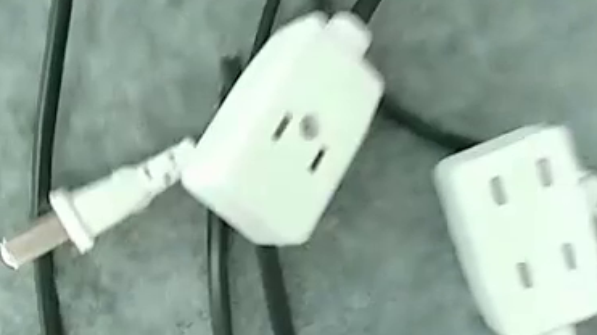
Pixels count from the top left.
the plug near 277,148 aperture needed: 3.3 centimeters.
